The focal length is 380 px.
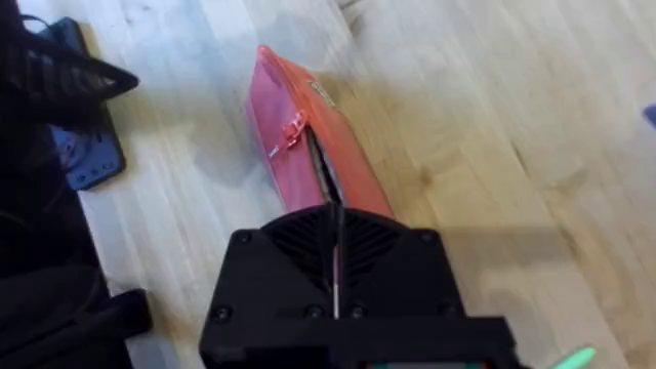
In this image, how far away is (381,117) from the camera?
1.221ft

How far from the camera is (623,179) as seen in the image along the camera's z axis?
32.6 cm

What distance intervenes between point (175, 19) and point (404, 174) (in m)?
0.311

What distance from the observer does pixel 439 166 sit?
35.7cm

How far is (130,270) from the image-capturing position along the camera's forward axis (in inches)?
16.26

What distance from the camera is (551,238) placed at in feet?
1.091

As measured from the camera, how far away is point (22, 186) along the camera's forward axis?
17.38 inches

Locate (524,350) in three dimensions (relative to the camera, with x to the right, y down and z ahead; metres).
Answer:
(0.169, 0.151, 0.329)

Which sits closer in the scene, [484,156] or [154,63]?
[484,156]

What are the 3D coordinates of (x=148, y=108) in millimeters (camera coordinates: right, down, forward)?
(-208, -80, 424)

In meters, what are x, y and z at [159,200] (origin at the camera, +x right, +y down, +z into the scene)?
(-0.190, 0.024, 0.412)

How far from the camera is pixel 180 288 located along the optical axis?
1.310 feet

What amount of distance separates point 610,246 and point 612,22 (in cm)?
20.3

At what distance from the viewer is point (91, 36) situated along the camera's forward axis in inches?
17.57

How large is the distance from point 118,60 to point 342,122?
0.945ft

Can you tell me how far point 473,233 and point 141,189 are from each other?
1.153 ft

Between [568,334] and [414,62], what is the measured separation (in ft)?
0.928

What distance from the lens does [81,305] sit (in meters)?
0.395

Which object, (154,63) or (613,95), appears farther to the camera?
(154,63)

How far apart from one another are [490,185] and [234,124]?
0.870ft

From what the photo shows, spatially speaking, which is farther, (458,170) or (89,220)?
(89,220)
